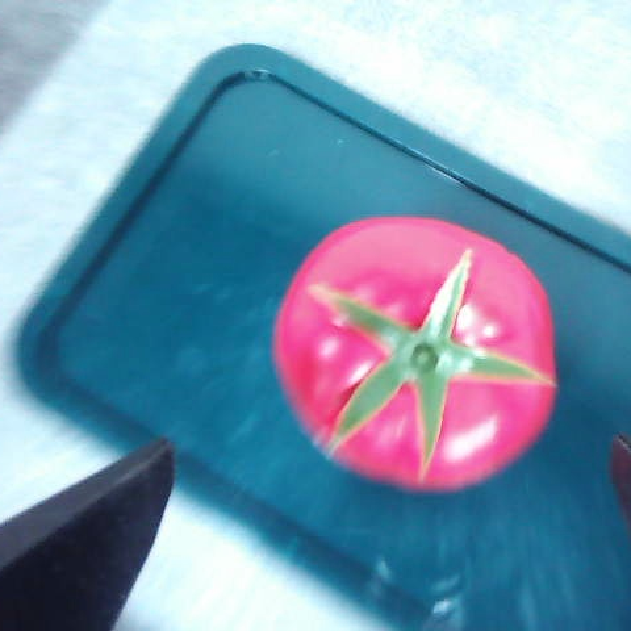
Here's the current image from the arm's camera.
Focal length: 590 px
Relative to my fingertips, how far to the side is the tomato near (414, 352) (cm)?
Answer:
right: 0.5 cm
The tomato near (414, 352): still ahead of the fingertips after they advance 4 cm in the direction they face?
(1) No (2) Yes
Answer:
(1)
Where is the tomato near (414, 352) vertically relative to where my hand is pointing, in the wrist camera image (cm)?
Answer:
up: 1.0 cm
